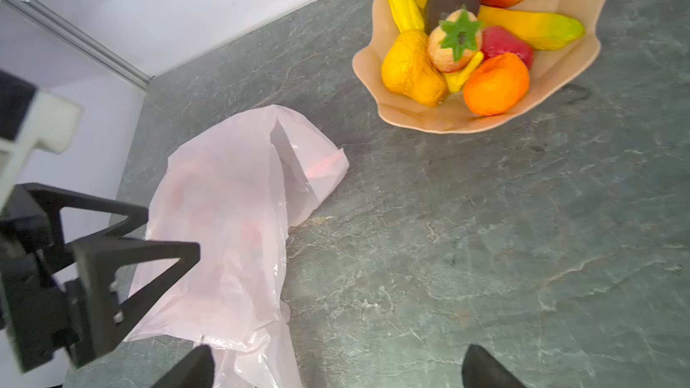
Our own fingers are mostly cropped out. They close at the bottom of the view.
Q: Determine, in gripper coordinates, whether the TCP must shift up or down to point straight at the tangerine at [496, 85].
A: In the tool frame, the vertical direction toward the tangerine at [496, 85] is up.
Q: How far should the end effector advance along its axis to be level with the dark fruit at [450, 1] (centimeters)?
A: 29.5 cm ahead.
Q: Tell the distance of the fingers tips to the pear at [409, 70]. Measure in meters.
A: The gap is 0.299 m.
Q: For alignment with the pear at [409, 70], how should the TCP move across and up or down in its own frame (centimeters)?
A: The in-plane displacement from the gripper axis to the pear at [409, 70] amounts to 8.0 cm right and 7.1 cm up.
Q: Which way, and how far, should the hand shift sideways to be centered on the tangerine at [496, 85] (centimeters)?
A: 15.1 cm right to line up with the tangerine at [496, 85].
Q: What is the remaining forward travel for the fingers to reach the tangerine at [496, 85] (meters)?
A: Something like 0.225 m.
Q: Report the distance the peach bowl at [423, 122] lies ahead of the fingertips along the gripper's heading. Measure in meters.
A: About 0.264 m.
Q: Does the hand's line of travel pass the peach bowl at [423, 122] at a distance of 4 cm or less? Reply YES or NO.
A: NO
